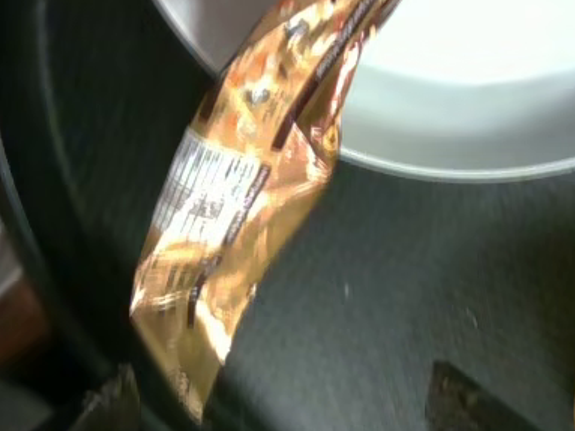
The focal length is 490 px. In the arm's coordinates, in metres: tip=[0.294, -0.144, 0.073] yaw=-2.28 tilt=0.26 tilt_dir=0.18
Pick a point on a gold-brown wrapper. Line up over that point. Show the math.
Gold-brown wrapper: at (257, 156)
Going straight down, the gripper lands at: (328, 250)
Offset right in the image ~ -0.013 m
Offset up in the image ~ 0.039 m
Image right, in the arm's axes = (cos(yaw), sin(yaw)) = (cos(-2.28), sin(-2.28)) = (-0.651, -0.759)
Image up, in the arm's axes = (-sin(yaw), cos(yaw)) = (0.759, -0.651)
Move = offset right * image right + offset up * image up = -0.013 * (-0.651, -0.759) + 0.039 * (0.759, -0.651) = (0.038, -0.016) m
Target = tip + move = (0.294, -0.144) + (0.038, -0.016) = (0.332, -0.160) m
Length of the move = sqrt(0.038**2 + (-0.016)**2) = 0.041 m
Lined up to begin with (within 0.02 m)? 0.041 >= 0.02, so no
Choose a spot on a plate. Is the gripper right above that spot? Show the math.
Plate: at (557, 54)
Going straight down, the gripper lands at: (328, 250)
Offset right in the image ~ 0.061 m
Offset up in the image ~ 0.064 m
Image right, in the arm's axes = (cos(yaw), sin(yaw)) = (cos(-2.28), sin(-2.28)) = (-0.651, -0.759)
Image up, in the arm's axes = (-sin(yaw), cos(yaw)) = (0.759, -0.651)
Move = offset right * image right + offset up * image up = 0.061 * (-0.651, -0.759) + 0.064 * (0.759, -0.651) = (0.009, -0.088) m
Target = tip + move = (0.294, -0.144) + (0.009, -0.088) = (0.303, -0.232) m
Length of the move = sqrt(0.009**2 + (-0.088)**2) = 0.088 m
Lined up (within 0.02 m)? 0.088 >= 0.02, so no
